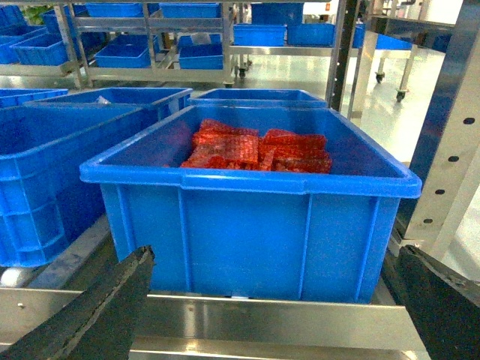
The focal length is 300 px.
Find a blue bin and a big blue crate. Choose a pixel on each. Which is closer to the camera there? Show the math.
Blue bin: pixel (47, 206), depth ≈ 41.5 cm
Big blue crate: pixel (230, 232), depth ≈ 32.8 cm
Depths: 32.8 < 41.5
Closer: big blue crate
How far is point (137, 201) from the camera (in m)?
0.324
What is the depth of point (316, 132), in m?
0.737
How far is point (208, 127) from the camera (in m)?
0.706
